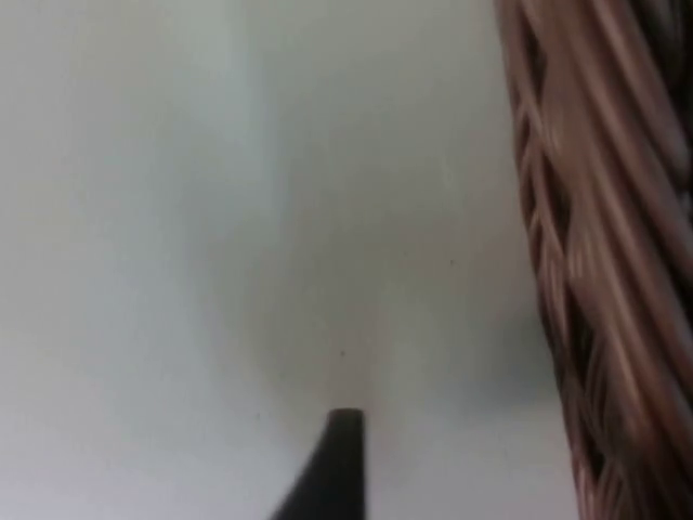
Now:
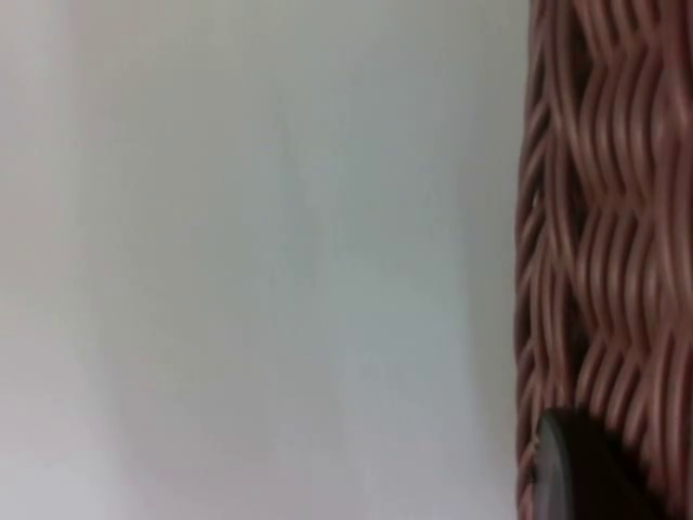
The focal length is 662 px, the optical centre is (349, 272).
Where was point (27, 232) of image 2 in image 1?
[83, 385]
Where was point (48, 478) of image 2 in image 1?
out of view
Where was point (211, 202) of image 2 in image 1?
[402, 281]
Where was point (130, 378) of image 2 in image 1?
out of view
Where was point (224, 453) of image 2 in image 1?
out of view
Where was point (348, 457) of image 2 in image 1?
out of view
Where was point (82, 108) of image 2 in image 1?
[157, 137]
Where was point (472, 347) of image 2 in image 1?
out of view
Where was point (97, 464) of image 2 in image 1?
out of view
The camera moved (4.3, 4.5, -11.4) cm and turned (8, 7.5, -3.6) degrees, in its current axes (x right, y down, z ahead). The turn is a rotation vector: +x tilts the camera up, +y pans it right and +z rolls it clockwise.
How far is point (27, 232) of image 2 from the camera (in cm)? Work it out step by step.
Same point in image 1: (83, 385)
Lens distortion: small
With the camera's turn undone = (83, 385) rotated by (-8, -7.5, 3.6) degrees = (-46, 472)
Parallax in y = 472 − 232 = 240 px
Pixels from centre = 472 − 272 = 200 px
Depth = (focal length × move down − pixels from centre × move ahead) ÷ parallax = (662 × 4.5 − 200 × (-11.4)) ÷ 240 = (2979 − (-2280)) ÷ 240 = 5259 ÷ 240 = 21.9 cm
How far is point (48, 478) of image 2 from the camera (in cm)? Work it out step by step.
Same point in image 1: out of view, so can't triangulate
Estimated depth ≈ 22.4 cm
